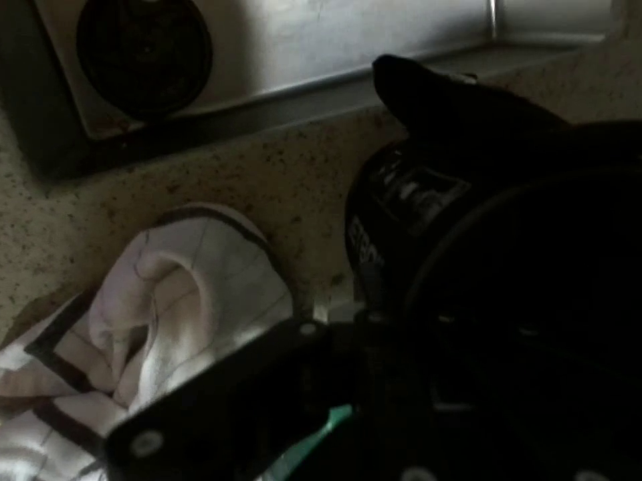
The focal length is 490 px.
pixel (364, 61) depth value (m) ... 0.456
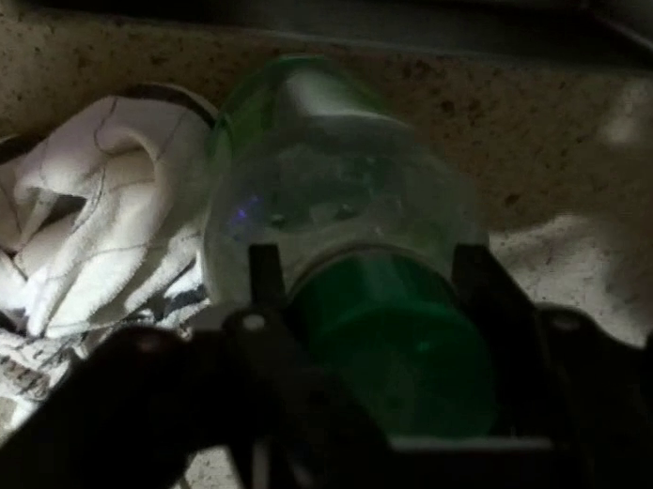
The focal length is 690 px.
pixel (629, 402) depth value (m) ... 0.103
